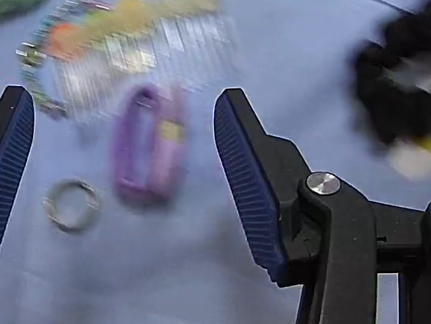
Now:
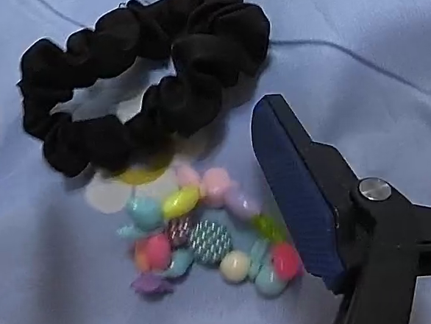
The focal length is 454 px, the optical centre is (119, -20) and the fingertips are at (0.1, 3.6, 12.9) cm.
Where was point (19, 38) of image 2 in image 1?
[311, 9]
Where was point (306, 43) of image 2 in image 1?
out of view
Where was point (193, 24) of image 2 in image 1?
out of view
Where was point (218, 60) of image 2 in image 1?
out of view
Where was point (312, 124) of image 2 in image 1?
out of view
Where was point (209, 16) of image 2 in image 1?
out of view
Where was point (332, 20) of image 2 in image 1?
out of view
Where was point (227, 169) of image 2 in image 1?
out of view
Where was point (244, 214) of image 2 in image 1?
out of view
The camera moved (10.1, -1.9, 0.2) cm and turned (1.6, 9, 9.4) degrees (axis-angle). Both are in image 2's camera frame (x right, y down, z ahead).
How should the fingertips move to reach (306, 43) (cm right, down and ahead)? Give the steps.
Same point in image 1: out of view, so can't triangulate
Estimated depth ≈ 13.4 cm
Right of the camera ≈ 5.9 cm
Down from the camera ≈ 2.0 cm
Offset = (right, down, depth) - fingertips = (5.9, 2.0, 13.4) - (0.1, 3.6, 12.9) = (5.8, -1.6, 0.5) cm
Would closing now pinch that exact spot? no
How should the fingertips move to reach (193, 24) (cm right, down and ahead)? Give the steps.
Same point in image 1: out of view, so can't triangulate
Estimated depth ≈ 14.3 cm
Right of the camera = (x - centre x) · depth / focal length = (193 - 119) · 14.3 / 454 = 2.3 cm
Down from the camera = (y - centre y) · depth / focal length = (24 - (-20)) · 14.3 / 454 = 1.4 cm
Offset = (right, down, depth) - fingertips = (2.3, 1.4, 14.3) - (0.1, 3.6, 12.9) = (2.2, -2.2, 1.4) cm
Would closing now pinch that exact spot? no
